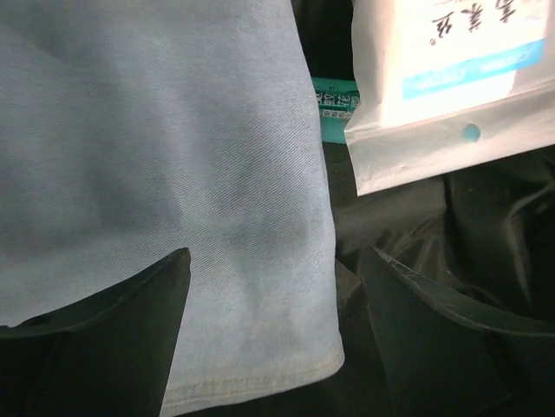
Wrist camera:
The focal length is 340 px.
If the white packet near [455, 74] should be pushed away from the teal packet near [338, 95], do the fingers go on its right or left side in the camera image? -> Left
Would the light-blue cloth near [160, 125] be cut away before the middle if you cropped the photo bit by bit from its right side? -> No
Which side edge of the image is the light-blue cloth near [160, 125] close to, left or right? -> Left
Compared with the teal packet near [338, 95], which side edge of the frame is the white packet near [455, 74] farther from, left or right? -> Left
